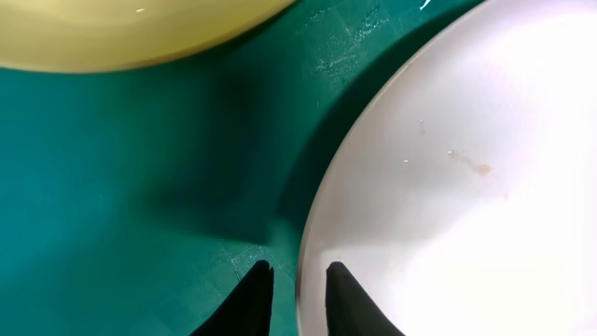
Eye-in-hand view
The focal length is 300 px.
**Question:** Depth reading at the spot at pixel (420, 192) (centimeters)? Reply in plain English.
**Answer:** The range from the camera to the spot at pixel (420, 192) is 10.4cm.

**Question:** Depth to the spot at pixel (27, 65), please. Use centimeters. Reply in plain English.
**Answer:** The spot at pixel (27, 65) sits 8.2cm from the camera.

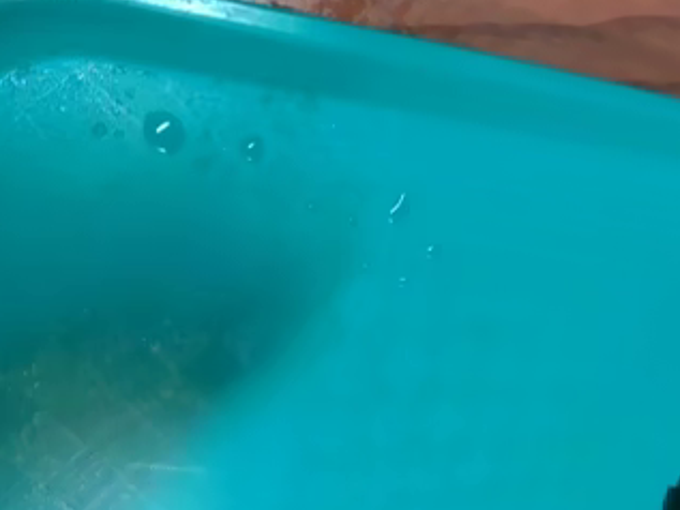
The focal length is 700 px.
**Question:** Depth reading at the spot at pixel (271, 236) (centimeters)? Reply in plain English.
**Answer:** The range from the camera to the spot at pixel (271, 236) is 16.1cm.

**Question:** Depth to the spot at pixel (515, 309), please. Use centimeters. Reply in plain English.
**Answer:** The spot at pixel (515, 309) sits 20.4cm from the camera.

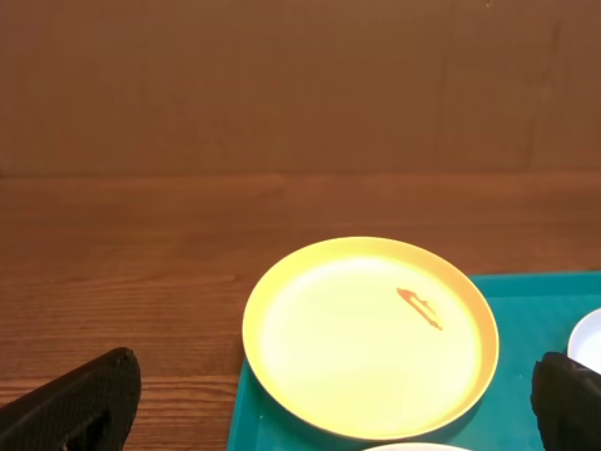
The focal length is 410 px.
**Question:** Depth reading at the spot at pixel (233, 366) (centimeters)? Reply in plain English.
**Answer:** The range from the camera to the spot at pixel (233, 366) is 30.5cm.

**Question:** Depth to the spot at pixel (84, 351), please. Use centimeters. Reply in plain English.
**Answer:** The spot at pixel (84, 351) sits 32.8cm from the camera.

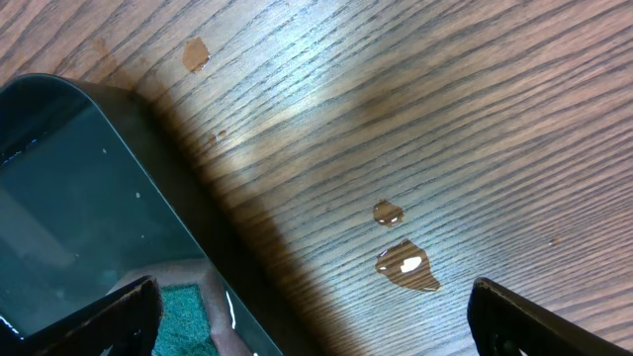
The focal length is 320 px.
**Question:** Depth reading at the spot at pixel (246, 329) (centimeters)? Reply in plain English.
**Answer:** The range from the camera to the spot at pixel (246, 329) is 19.4cm.

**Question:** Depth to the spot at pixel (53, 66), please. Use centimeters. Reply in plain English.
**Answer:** The spot at pixel (53, 66) sits 15.9cm from the camera.

